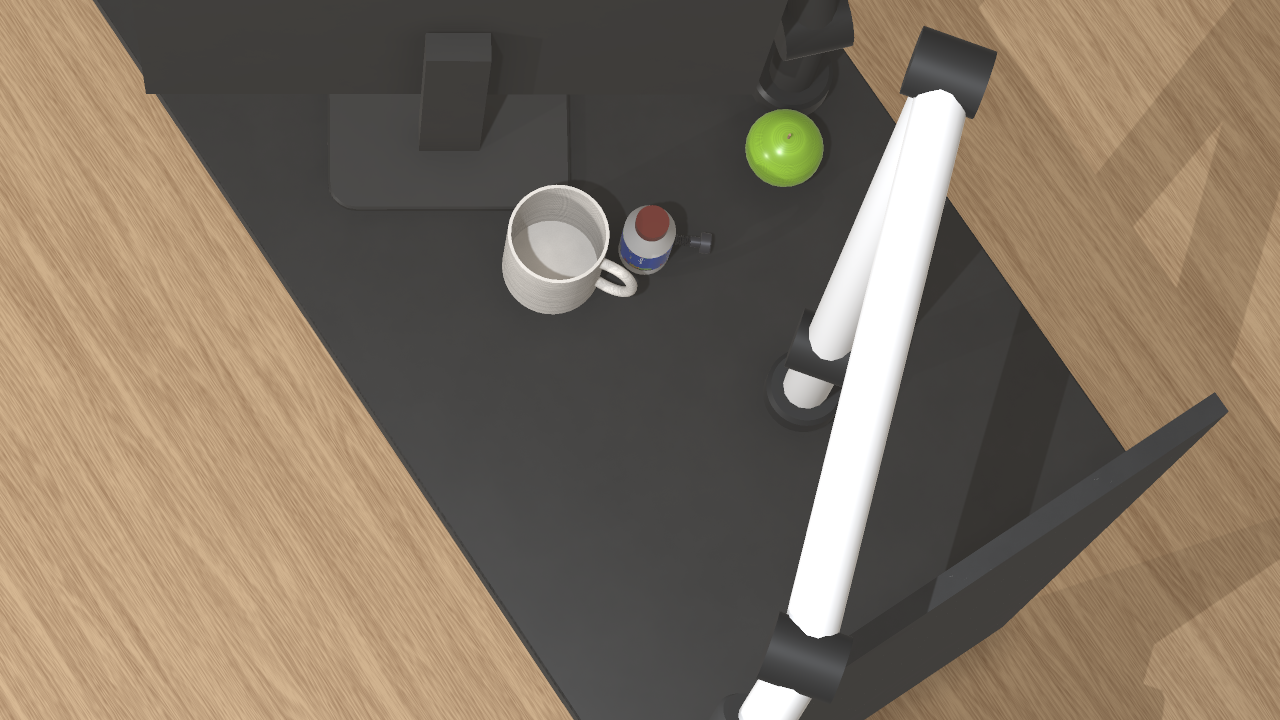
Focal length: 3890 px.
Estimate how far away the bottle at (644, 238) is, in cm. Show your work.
Physical size ≈ 4.6 cm
Opposite edges: (622, 231), (671, 248)
Size in pixels = √((671 - 622)² + (248 - 231)²) = 52 px
Distance from the camera = focal length · physical size / size in pixels = 3890 · 4.6 / 52 = 344.1 cm
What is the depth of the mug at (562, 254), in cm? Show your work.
Physical size ≈ 11.6 cm
Opposite edges: (546, 186), (576, 307)
Size in pixels = √((576 - 546)² + (307 - 186)²) = 125 px
Distance from the camera = focal length · physical size / size in pixels = 3890 · 11.6 / 125 = 361.0 cm
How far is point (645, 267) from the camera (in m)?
3.512
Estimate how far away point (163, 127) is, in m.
4.407
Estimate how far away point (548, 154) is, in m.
3.546
